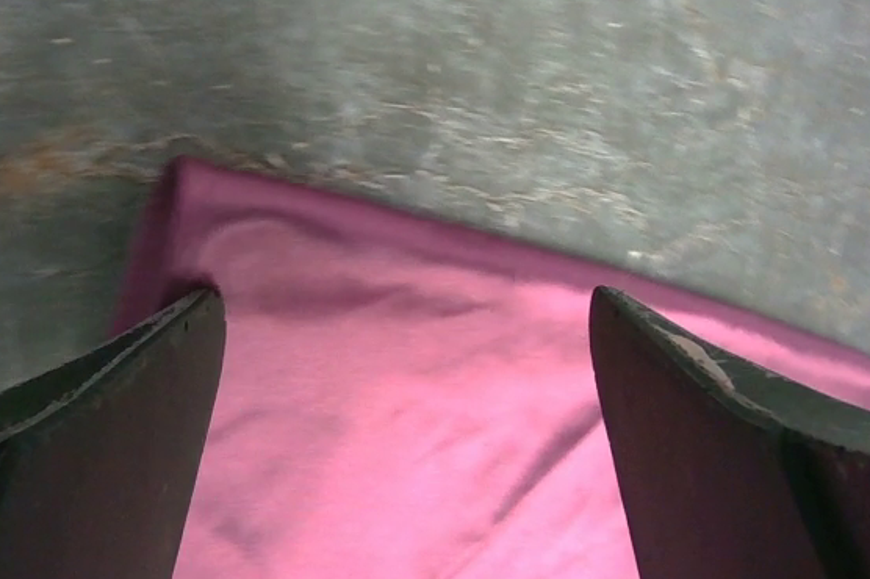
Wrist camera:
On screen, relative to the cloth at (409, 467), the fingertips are higher.
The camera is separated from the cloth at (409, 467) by 20 centimetres.
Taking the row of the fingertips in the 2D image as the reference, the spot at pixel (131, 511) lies below it.
